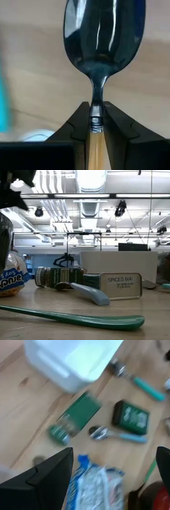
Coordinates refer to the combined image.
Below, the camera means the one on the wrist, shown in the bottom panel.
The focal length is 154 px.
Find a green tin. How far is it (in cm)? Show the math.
Pixel: (132, 416)
Endpoints: (113, 411), (148, 425)
Apparent size = √((148 − 113)² + (425 − 411)²) = 38 px
Physical size ≈ 8.7 cm
Depth = focal length × physical size ÷ apparent size = 154 × 8.7 ÷ 38 = 35.3 cm
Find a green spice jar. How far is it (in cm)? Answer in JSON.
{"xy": [73, 419], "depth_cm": 25.9}
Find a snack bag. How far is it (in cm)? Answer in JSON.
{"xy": [95, 486], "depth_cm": 24.5}
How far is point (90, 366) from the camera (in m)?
0.342
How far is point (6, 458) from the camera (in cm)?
24.0
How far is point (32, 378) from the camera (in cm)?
28.2
